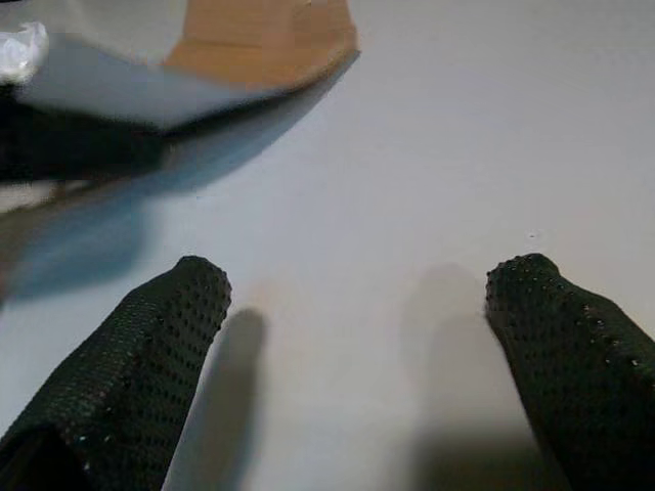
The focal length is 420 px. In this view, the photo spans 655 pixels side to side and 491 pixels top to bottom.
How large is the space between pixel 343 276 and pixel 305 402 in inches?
1.60

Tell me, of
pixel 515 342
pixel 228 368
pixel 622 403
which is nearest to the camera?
pixel 622 403

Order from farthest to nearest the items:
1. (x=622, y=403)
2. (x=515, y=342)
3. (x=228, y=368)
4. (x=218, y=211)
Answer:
(x=218, y=211) > (x=228, y=368) > (x=515, y=342) > (x=622, y=403)

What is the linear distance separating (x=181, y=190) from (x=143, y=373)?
0.13 meters

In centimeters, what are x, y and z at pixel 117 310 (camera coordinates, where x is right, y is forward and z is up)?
(-3.7, 7.2, -1.2)

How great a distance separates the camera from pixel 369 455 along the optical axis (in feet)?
0.31

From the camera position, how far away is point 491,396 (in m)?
0.10

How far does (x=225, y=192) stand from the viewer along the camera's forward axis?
175 mm

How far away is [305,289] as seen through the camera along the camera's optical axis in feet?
0.42

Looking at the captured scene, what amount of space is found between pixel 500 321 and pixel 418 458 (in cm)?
3.8

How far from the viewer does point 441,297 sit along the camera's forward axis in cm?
12.0

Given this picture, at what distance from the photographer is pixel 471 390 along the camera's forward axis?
101 millimetres

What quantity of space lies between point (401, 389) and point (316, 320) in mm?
31

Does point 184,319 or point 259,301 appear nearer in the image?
point 184,319

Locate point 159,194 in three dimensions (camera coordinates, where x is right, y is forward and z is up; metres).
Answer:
(-0.075, 0.180, 0.020)

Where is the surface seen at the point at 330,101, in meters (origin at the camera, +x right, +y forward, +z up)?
(0.000, 0.211, 0.071)

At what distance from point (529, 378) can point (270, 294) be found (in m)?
0.08

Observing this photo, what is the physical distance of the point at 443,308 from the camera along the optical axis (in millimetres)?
117

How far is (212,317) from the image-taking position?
91 mm

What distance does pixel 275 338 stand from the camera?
12.0cm

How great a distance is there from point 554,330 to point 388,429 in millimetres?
45

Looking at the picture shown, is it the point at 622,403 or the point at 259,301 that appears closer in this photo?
the point at 622,403

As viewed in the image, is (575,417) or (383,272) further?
(383,272)
